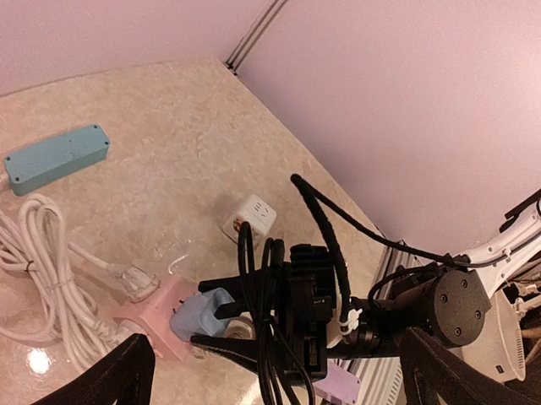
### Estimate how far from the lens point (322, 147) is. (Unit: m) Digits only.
0.833

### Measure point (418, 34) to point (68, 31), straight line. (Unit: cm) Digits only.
73.2

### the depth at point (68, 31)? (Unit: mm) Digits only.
350

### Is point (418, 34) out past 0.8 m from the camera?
no

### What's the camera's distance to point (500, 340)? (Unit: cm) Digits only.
59.4

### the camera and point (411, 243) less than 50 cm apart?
no

